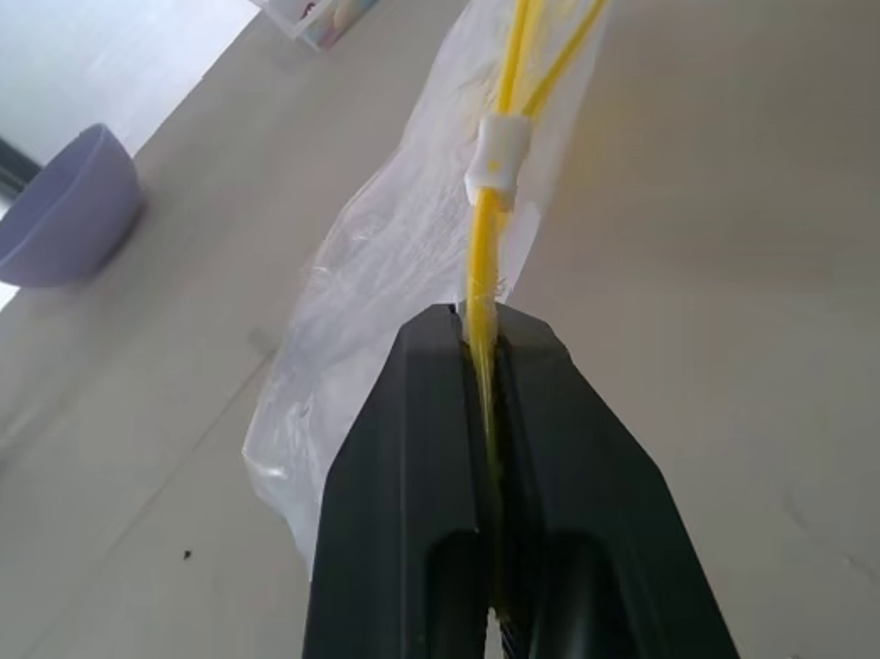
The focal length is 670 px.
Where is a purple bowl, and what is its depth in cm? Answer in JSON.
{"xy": [75, 212], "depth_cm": 44.5}
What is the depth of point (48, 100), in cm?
78.3
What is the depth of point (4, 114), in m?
0.77
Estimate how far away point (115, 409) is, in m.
0.35
